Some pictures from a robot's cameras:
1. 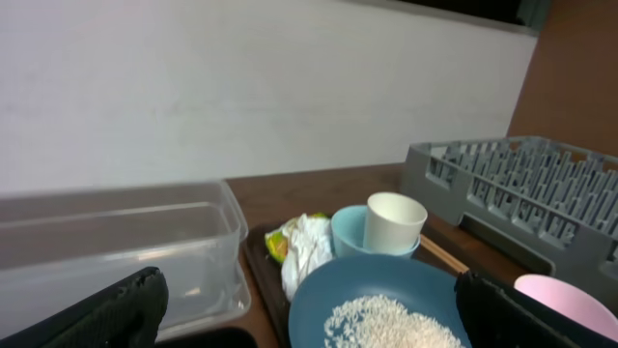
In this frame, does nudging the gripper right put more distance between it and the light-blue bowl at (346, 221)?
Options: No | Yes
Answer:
No
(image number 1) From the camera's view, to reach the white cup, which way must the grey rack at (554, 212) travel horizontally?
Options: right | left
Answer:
left
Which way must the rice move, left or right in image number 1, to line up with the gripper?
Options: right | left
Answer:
left
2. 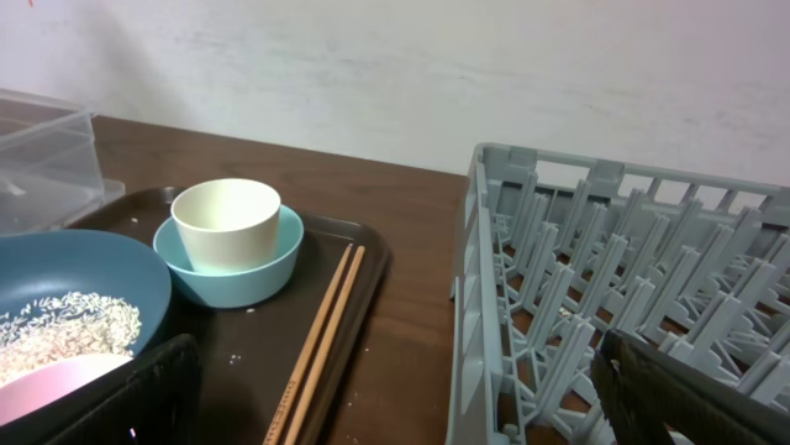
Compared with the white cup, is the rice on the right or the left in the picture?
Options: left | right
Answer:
left
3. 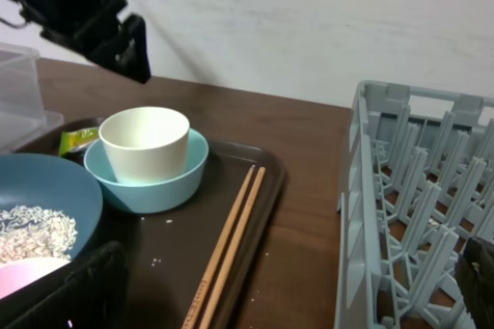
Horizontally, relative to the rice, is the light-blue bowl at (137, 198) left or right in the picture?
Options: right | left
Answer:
right
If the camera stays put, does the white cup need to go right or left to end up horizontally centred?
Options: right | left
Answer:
right
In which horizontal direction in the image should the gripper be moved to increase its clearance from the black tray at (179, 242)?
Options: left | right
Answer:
right
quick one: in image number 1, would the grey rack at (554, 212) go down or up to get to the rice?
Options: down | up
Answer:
down
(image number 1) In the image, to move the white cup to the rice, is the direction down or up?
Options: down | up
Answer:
down
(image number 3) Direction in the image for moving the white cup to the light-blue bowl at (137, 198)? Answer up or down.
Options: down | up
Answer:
down
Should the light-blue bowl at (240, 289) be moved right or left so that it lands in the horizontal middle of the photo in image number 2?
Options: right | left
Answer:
right
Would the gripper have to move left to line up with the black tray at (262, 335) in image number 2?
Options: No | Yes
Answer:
Yes
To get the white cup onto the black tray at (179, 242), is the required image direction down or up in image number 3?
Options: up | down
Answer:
down
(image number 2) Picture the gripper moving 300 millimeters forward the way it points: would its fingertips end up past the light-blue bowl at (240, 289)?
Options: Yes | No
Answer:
Yes
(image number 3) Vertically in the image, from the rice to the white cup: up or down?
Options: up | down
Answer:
up
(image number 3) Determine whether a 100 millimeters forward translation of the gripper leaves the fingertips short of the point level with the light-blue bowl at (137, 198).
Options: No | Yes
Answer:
Yes
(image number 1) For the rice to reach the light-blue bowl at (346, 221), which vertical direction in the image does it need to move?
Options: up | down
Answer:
up
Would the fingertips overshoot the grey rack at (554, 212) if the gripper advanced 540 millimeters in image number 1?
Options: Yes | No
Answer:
Yes
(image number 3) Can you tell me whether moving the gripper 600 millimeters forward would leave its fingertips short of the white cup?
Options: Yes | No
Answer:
No
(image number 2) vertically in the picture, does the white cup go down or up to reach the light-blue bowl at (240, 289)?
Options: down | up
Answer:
down
